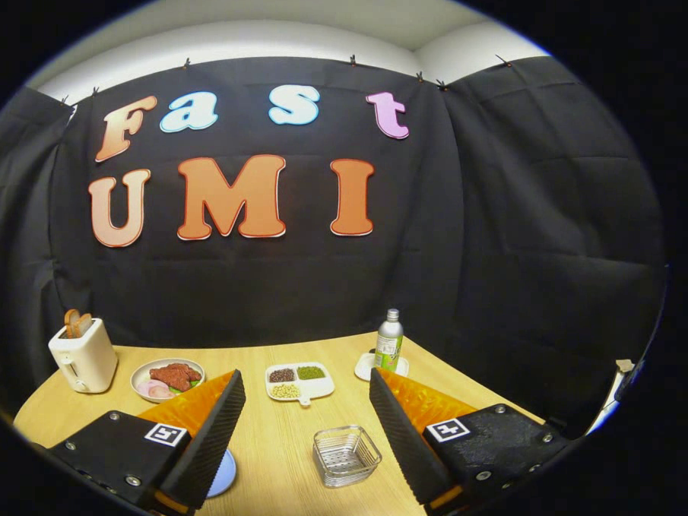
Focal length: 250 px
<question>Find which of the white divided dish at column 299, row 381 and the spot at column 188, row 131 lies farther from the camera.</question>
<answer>The spot at column 188, row 131.</answer>
